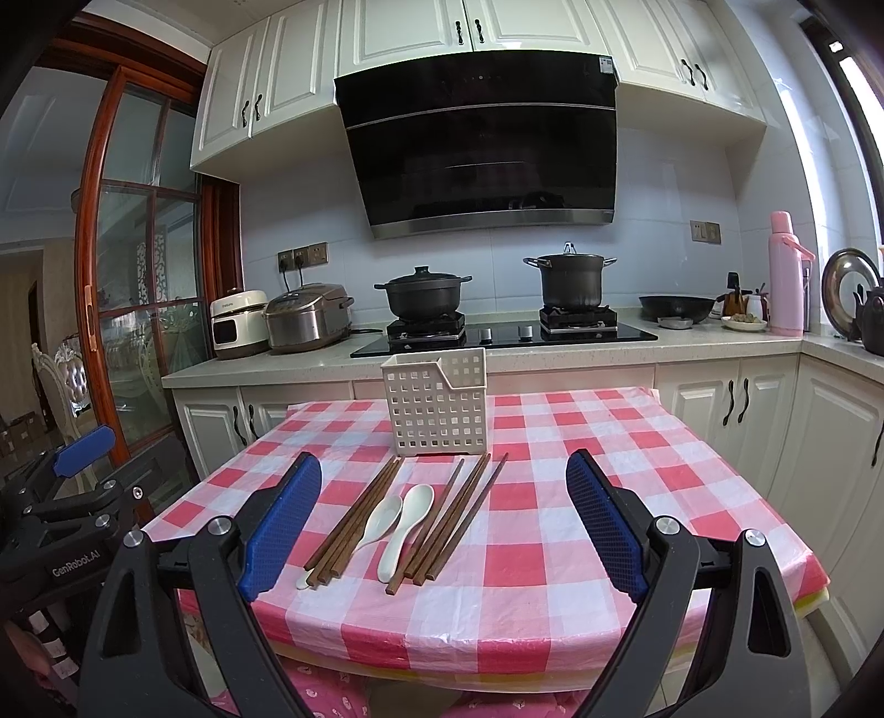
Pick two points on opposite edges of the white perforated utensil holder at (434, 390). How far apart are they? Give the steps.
Actual size ≈ 14.1 cm
Edges: (388, 404), (485, 400)
Size in the image = √((485 - 388)² + (404 - 400)²) = 97 px
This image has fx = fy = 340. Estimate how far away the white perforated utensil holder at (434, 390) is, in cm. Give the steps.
Distance = focal length · actual size / size in the image = 340 · 14.1 / 97 = 49.4 cm
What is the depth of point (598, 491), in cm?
9.0
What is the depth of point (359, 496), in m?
0.416
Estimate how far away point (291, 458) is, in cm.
53.1
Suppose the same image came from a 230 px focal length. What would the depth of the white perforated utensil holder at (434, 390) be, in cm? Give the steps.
Distance = focal length · actual size / size in the image = 230 · 14.1 / 97 = 33.4 cm
